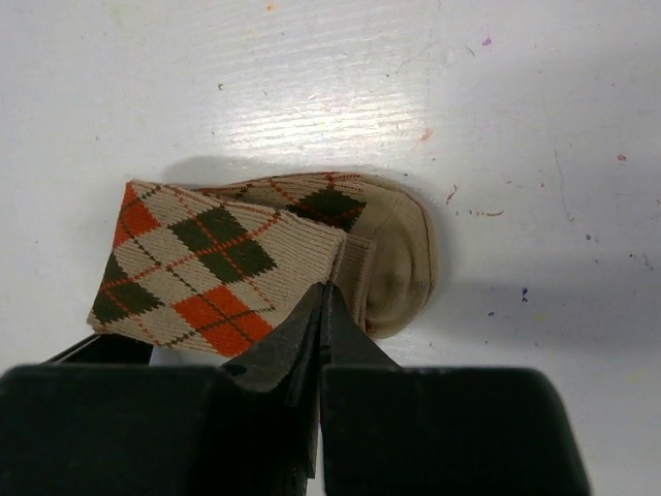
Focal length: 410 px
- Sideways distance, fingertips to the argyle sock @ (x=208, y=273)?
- Roughly 5.7 centimetres to the left for the argyle sock @ (x=208, y=273).
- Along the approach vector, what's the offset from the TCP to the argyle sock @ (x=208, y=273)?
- It's 3.2 centimetres.
